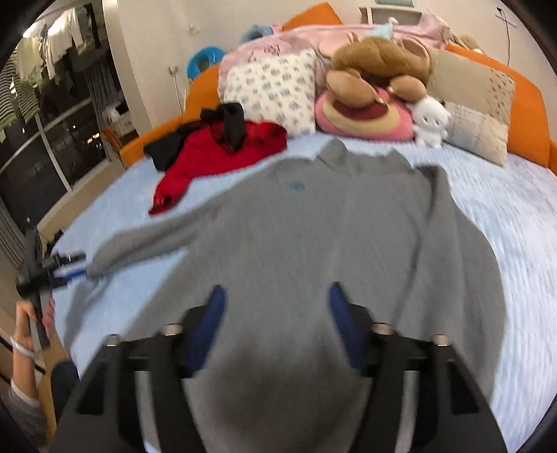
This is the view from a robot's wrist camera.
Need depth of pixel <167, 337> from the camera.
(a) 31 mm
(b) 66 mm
(b)

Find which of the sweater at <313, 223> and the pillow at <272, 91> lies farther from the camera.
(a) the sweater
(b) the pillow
(b)

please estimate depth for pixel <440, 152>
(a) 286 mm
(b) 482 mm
(b)

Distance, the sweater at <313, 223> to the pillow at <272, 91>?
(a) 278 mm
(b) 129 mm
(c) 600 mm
(c)

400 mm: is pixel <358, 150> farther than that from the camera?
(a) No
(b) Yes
(b)

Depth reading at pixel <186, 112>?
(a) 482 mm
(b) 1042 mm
(b)

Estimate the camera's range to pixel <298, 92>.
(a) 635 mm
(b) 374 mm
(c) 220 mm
(a)

